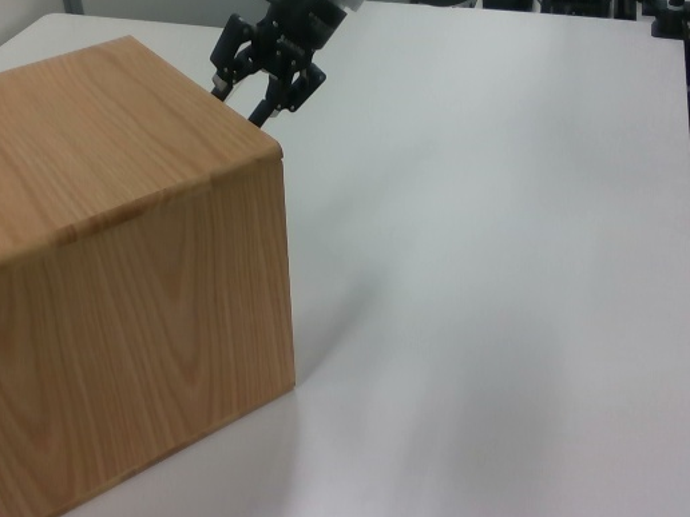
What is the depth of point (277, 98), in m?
0.930
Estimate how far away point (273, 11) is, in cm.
86.8
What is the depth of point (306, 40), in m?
0.865
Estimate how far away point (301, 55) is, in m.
0.907
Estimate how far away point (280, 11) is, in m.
0.862
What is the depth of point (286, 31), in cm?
86.5
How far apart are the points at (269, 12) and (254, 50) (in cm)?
4.2
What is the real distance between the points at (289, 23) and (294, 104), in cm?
11.4
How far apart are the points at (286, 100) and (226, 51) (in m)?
0.112
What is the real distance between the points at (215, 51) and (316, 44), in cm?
10.8
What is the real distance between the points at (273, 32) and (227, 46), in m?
0.052
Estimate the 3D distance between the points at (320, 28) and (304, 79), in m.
0.092
